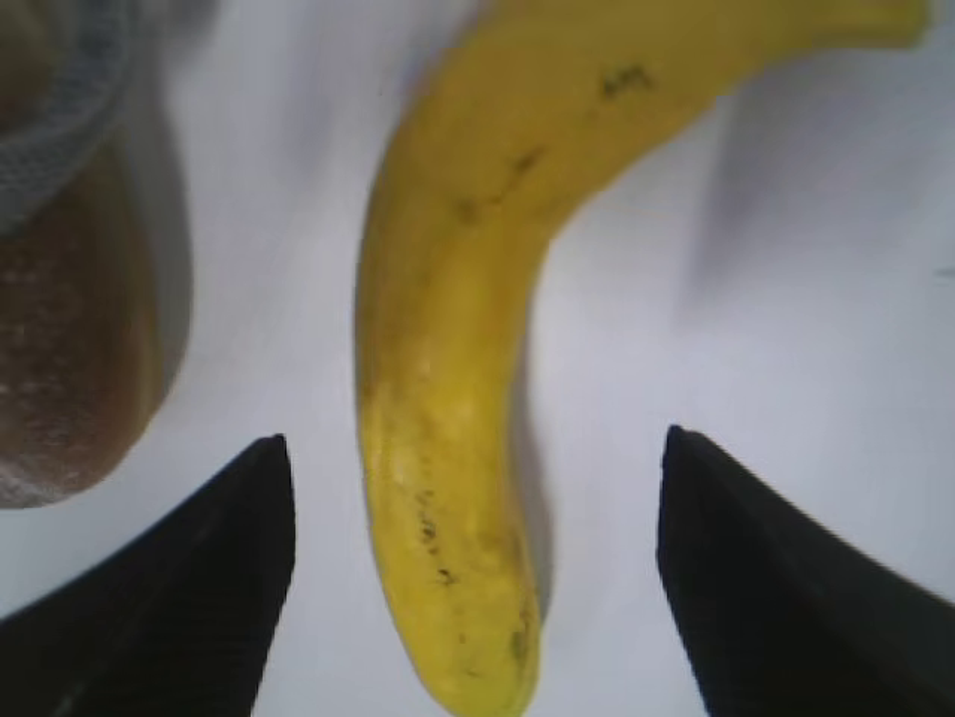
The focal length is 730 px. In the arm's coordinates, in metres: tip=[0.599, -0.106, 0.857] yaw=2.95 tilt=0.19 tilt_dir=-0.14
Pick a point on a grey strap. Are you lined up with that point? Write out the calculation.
Grey strap: at (45, 153)
Where the gripper would land: (495, 406)
Gap right in the image: about -0.079 m
Gap up in the image: about 0.047 m
Image right, in the arm's axes = (cos(yaw), sin(yaw)) = (cos(2.95), sin(2.95)) = (-0.982, 0.190)
Image up, in the arm's axes = (-sin(yaw), cos(yaw)) = (-0.190, -0.982)
Move = gap right * image right + gap up * image up = -0.079 * (-0.982, 0.190) + 0.047 * (-0.190, -0.982) = (0.069, -0.061) m
New position = tip + move = (0.599, -0.106) + (0.069, -0.061) = (0.668, -0.167) m
Distance to move = sqrt(0.069^2 + (-0.061)^2) = 0.092 m
Lined up (within 0.02 m)? 0.092 >= 0.02, so no
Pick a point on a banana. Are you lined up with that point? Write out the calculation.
Banana: at (555, 90)
Where the gripper would land: (495, 406)
Gap right in the image: about 0.009 m
Gap up in the image: about 0.060 m
Image right, in the arm's axes = (cos(yaw), sin(yaw)) = (cos(2.95), sin(2.95)) = (-0.982, 0.190)
Image up, in the arm's axes = (-sin(yaw), cos(yaw)) = (-0.190, -0.982)
Move = gap right * image right + gap up * image up = 0.009 * (-0.982, 0.190) + 0.060 * (-0.190, -0.982) = (-0.020, -0.057) m
New position = tip + move = (0.599, -0.106) + (-0.020, -0.057) = (0.579, -0.163) m
Distance to move = sqrt((-0.020)^2 + (-0.057)^2) = 0.060 m
Lined up (within 0.02 m)? 0.060 >= 0.02, so no
